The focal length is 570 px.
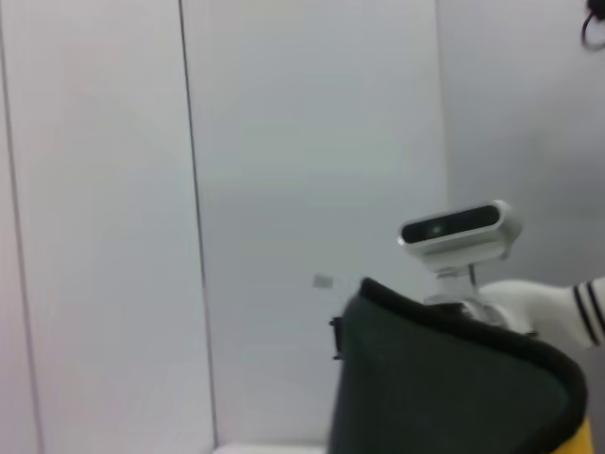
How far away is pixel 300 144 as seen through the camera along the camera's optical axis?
0.901 m

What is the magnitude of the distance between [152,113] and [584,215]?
37.27 inches

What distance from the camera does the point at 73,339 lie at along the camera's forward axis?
1.998 feet

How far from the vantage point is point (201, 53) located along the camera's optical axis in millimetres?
903

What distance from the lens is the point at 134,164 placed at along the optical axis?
2.449 ft

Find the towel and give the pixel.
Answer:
(444, 377)

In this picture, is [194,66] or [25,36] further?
[194,66]

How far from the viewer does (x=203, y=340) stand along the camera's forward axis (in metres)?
0.917

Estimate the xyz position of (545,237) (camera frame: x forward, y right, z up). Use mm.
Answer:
(1267, 545, -18)

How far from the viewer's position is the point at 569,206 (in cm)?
125.4

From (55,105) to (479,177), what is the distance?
925mm

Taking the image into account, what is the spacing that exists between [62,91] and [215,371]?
50.4 centimetres

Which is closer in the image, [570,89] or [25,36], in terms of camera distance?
[25,36]

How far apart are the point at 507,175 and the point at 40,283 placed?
1.004 meters

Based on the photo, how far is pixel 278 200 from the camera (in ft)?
2.987

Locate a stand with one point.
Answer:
(458, 229)

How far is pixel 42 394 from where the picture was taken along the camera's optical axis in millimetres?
561

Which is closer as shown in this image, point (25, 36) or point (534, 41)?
point (25, 36)

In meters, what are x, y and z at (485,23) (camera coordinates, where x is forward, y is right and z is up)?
(1.244, 0.405, 0.442)
